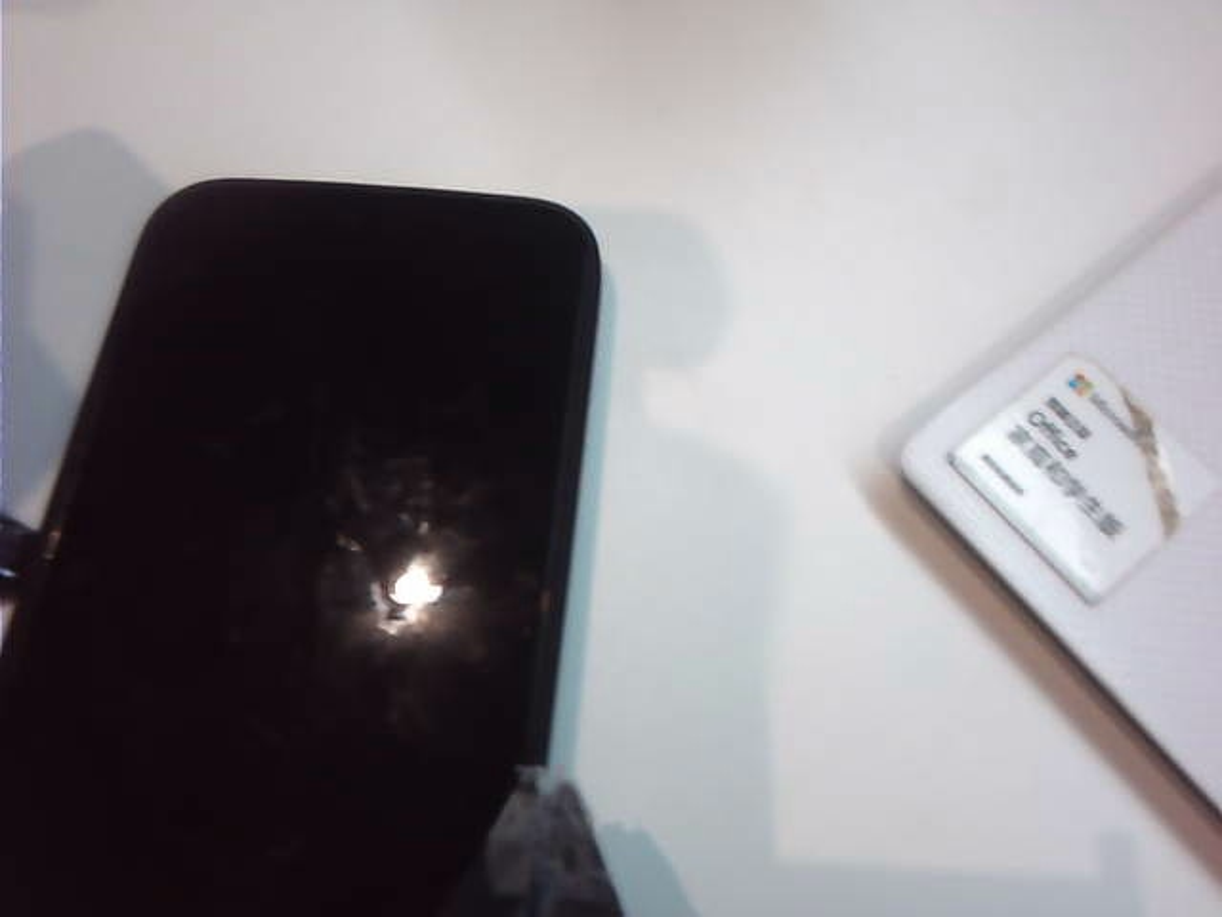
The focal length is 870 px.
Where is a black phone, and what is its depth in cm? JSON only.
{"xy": [308, 575], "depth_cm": 12.9}
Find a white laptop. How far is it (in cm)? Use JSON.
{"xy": [1089, 554], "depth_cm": 13.0}
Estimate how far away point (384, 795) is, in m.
0.118
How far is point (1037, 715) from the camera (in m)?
0.129
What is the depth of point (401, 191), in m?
0.152
